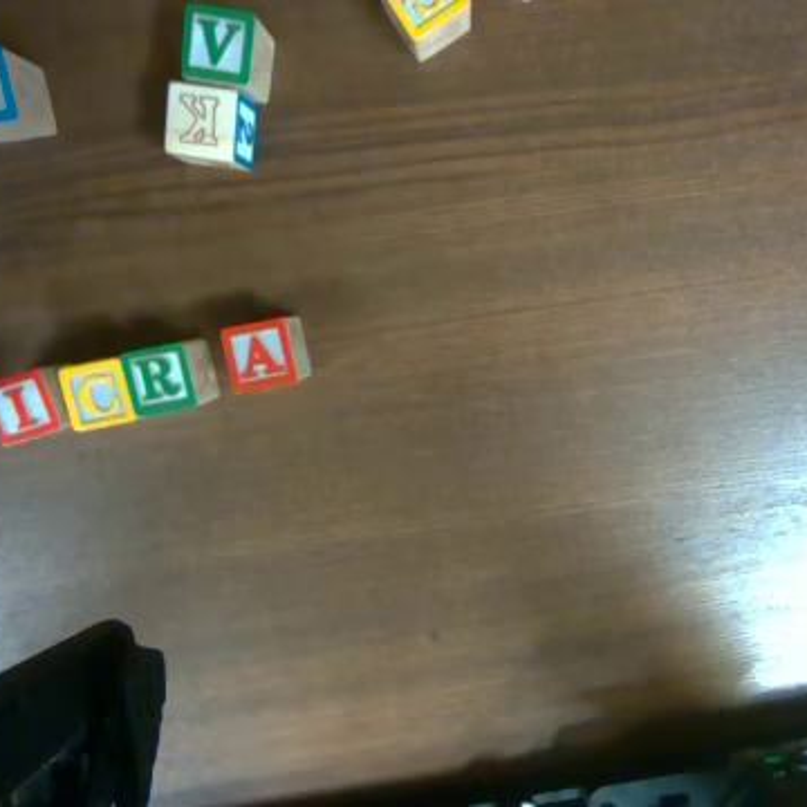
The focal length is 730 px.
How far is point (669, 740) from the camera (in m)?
0.404
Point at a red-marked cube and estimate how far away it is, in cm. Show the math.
Pixel: (23, 402)
Edge pixels: (14, 377), (33, 437)
Size in pixels = √((33 - 14)² + (437 - 377)²) = 63 px
True size ≈ 2.9 cm
Depth = focal length × true size / size in pixels = 730 × 2.9 / 63 = 33.6 cm
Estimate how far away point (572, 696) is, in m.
0.397
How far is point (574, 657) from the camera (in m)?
0.394
